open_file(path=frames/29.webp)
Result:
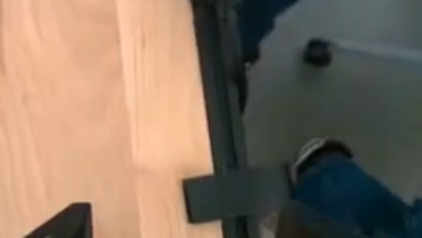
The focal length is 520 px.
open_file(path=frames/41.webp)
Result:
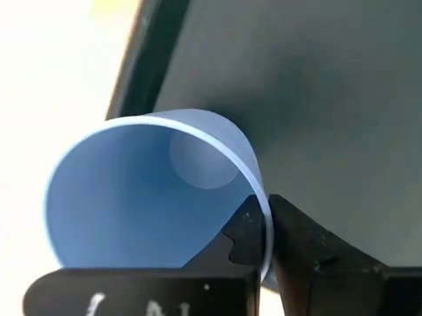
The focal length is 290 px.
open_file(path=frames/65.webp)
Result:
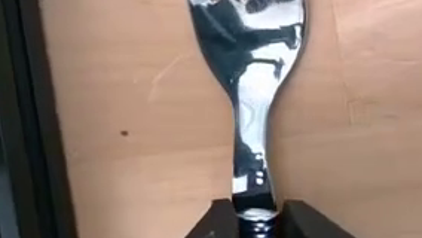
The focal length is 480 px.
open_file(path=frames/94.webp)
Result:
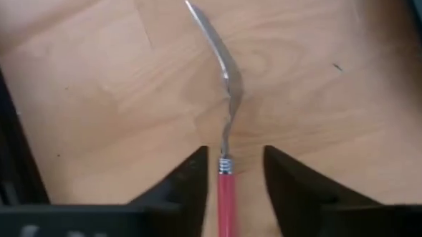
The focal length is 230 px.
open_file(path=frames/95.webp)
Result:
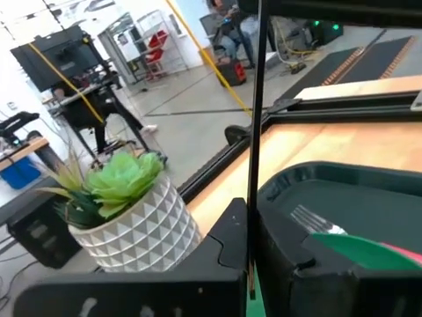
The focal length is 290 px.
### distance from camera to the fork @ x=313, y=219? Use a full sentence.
The scene depth at the fork @ x=313, y=219 is 34 cm.

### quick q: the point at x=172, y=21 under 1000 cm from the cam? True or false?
true

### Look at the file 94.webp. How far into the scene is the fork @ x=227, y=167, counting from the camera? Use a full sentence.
Measured from the camera, the fork @ x=227, y=167 is 15 cm away.

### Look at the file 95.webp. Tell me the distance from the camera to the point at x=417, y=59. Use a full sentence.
The z-distance from the camera to the point at x=417, y=59 is 247 cm.

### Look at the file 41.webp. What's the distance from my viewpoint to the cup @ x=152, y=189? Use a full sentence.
The cup @ x=152, y=189 appears at a camera distance of 16 cm.

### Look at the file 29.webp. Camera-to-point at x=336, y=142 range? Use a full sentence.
Seen from the camera, the point at x=336, y=142 lies at a depth of 110 cm.

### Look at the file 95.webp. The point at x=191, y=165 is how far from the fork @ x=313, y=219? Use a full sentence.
The distance separating the fork @ x=313, y=219 and the point at x=191, y=165 is roughly 236 cm.

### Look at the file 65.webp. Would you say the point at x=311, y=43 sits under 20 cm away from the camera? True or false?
true

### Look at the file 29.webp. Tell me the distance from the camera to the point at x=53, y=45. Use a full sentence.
In camera coordinates, the point at x=53, y=45 has a depth of 30 cm.

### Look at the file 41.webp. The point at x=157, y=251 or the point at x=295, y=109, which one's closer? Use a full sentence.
For the point at x=295, y=109 versus the point at x=157, y=251, closer to the camera is the point at x=157, y=251.

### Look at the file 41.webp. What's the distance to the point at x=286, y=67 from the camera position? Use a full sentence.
The scene depth at the point at x=286, y=67 is 18 cm.

